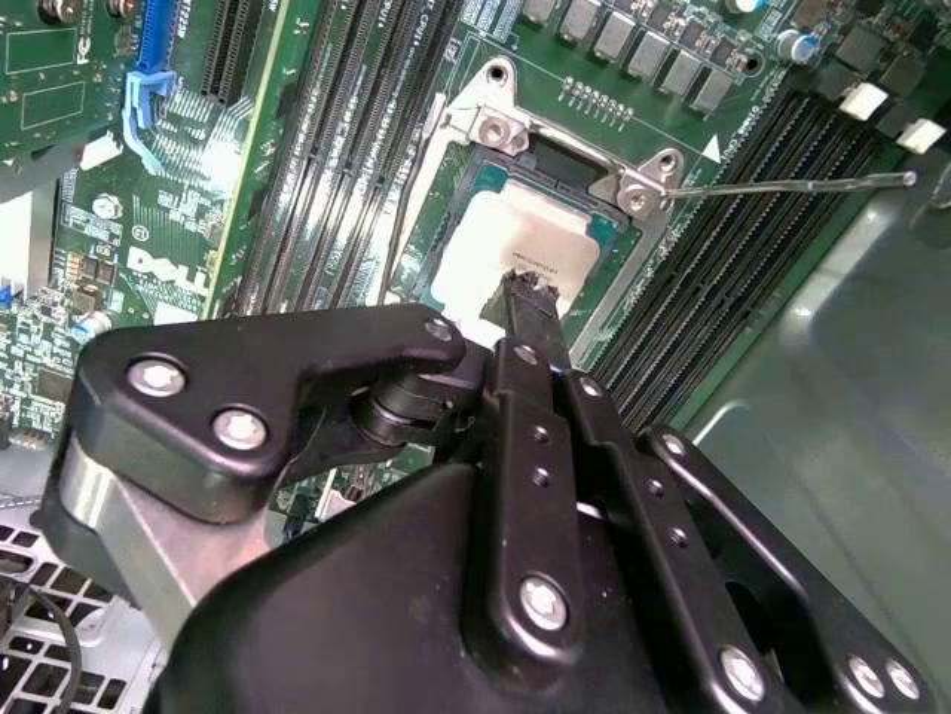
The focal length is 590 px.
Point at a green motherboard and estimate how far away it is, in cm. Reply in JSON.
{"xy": [302, 167], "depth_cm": 17.0}
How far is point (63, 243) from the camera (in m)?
0.185
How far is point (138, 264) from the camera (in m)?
0.189
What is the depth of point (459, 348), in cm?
11.6
